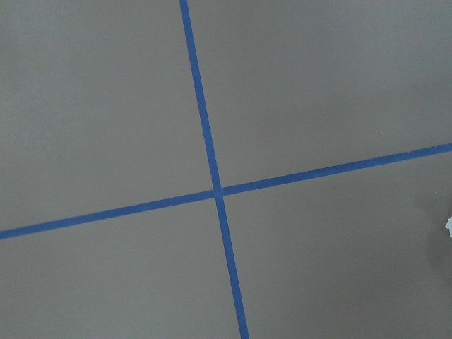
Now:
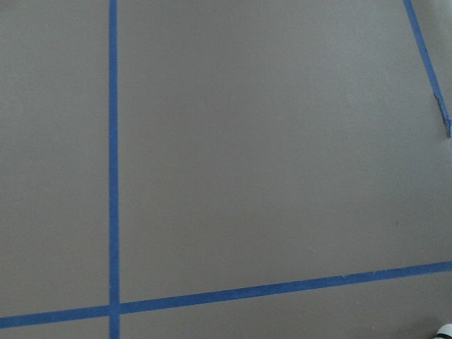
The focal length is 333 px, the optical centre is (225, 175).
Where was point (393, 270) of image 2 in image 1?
out of view
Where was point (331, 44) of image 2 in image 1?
out of view
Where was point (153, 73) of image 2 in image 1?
out of view
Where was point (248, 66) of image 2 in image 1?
out of view
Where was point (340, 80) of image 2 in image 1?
out of view
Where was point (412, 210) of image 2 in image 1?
out of view
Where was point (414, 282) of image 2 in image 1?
out of view
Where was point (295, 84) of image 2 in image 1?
out of view
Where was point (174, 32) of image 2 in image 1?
out of view
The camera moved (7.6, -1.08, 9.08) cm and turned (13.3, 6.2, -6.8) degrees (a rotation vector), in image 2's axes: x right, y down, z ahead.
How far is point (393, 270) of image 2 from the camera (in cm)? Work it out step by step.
Match in image 1: out of view, so can't triangulate
Depth ≈ 33.2 cm
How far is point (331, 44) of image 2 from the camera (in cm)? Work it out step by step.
Match in image 1: out of view, so can't triangulate
Depth ≈ 40.8 cm
